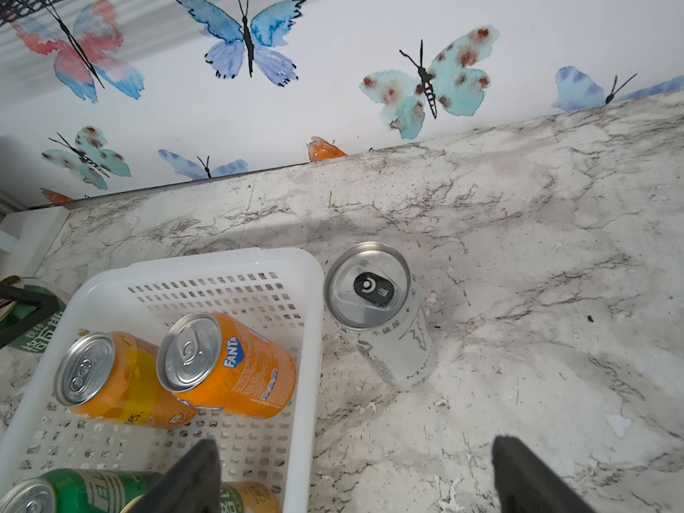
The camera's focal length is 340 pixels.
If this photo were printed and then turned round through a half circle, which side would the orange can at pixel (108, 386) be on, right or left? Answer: right
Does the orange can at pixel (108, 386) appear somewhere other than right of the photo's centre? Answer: yes
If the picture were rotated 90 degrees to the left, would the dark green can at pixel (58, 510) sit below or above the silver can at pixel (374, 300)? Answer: below
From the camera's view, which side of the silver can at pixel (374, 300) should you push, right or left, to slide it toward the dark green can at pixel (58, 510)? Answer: right
